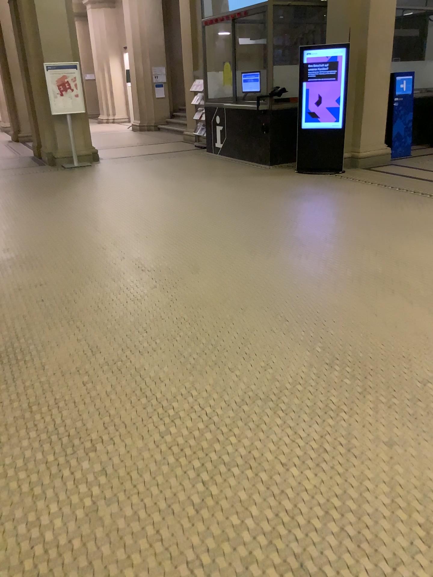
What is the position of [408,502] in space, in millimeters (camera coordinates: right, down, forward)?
(693, 793, 1720)

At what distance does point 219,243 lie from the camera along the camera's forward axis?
449 cm

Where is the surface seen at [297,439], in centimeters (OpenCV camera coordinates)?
(35, 67, 204)

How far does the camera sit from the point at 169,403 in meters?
2.32

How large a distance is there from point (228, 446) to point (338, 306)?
58.6 inches

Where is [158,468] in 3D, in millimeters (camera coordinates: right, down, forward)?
(-232, 751, 1923)

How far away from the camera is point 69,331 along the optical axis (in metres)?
3.05

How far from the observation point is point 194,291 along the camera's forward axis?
11.6 ft

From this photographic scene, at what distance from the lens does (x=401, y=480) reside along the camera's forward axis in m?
1.82

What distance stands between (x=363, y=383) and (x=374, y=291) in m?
1.17

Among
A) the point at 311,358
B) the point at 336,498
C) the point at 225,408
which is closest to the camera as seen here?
the point at 336,498

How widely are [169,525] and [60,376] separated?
117 centimetres

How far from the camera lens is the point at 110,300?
345 centimetres

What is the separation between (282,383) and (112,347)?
1.04 m

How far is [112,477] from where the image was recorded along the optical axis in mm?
1889

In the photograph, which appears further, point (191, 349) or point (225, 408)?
point (191, 349)

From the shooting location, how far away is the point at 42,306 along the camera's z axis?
3404 mm

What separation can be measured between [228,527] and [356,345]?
4.62 feet

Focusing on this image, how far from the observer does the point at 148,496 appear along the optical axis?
180cm

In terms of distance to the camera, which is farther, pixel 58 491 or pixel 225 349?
pixel 225 349

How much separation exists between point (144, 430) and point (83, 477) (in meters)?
0.34

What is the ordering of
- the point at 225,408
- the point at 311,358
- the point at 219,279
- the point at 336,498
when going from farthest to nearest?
the point at 219,279 > the point at 311,358 > the point at 225,408 > the point at 336,498

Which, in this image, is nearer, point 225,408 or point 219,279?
point 225,408
